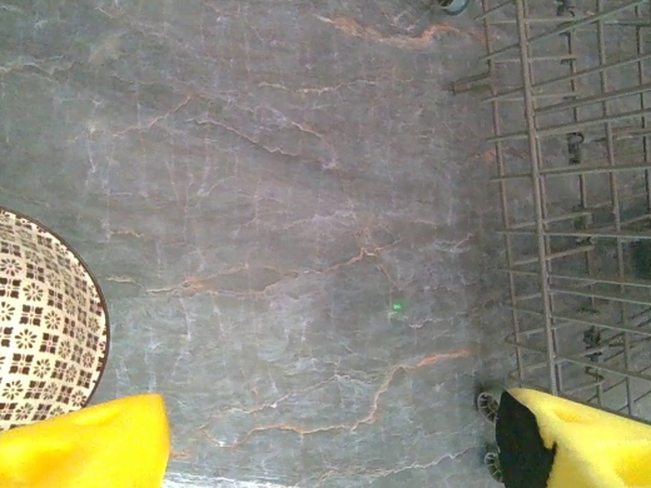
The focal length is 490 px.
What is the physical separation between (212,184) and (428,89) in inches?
7.58

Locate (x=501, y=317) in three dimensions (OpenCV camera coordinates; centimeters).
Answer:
(15.4, 6.4, 43.2)

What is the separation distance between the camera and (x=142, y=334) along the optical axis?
0.939 ft

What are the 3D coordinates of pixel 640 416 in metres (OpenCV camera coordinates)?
(0.347, 0.189, 0.541)

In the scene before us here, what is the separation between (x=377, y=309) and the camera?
1.204 ft

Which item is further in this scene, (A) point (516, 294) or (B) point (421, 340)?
(A) point (516, 294)

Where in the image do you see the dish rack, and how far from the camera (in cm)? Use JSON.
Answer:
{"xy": [581, 158], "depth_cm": 47.5}

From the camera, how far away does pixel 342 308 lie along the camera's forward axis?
0.352 meters

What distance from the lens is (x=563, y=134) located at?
18.44 inches

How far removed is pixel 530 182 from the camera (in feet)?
1.463

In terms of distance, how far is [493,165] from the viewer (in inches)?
16.66

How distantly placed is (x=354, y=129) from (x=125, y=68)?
0.512 feet

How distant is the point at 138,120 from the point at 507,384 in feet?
1.206

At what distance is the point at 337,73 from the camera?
345 mm

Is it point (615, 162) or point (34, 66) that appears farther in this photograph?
point (615, 162)

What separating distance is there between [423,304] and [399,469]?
12.8 centimetres

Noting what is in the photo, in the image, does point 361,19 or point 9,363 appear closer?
point 9,363

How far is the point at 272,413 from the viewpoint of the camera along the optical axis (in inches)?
12.89
